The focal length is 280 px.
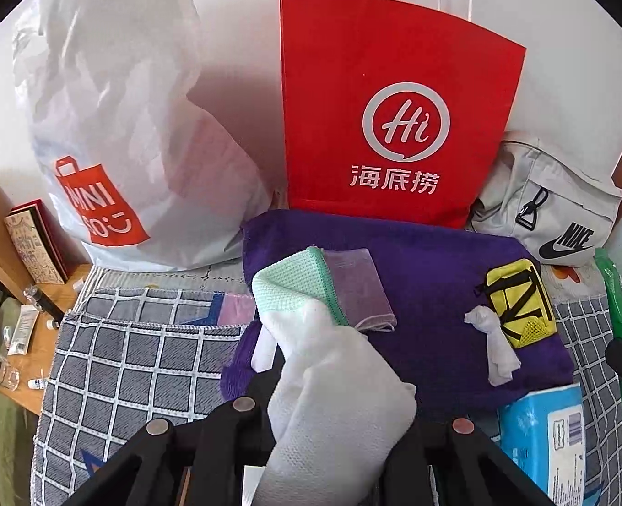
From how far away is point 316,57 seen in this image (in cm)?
19.1

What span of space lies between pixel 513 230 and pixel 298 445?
0.385m

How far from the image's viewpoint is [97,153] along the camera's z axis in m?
0.149

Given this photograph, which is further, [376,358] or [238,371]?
[238,371]

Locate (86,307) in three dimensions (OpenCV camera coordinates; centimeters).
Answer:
(-26.7, 5.8, 25.1)

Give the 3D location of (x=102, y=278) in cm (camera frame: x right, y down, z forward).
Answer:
(-26.4, 2.5, 28.4)

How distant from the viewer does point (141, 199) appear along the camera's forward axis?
18.7 centimetres

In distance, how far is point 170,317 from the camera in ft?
0.849

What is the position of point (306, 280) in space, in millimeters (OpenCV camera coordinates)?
(-2, 14, 140)

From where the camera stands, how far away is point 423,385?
0.721 feet

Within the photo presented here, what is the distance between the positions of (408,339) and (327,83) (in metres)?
0.246

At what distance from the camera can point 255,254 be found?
27.2cm

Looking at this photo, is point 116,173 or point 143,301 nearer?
point 116,173

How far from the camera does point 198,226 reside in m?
0.242

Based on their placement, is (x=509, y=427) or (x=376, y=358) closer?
(x=376, y=358)

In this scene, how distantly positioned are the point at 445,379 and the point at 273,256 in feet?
0.686

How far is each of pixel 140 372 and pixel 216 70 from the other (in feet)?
1.148

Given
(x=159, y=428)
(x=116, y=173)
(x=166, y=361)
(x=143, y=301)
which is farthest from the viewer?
(x=143, y=301)

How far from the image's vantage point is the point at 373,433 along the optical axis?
0.058 metres

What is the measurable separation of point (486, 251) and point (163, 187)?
36.1 centimetres

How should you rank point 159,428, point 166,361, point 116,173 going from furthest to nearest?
point 166,361 > point 116,173 > point 159,428

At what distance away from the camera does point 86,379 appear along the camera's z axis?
200 millimetres

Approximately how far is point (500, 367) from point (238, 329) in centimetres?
27.2
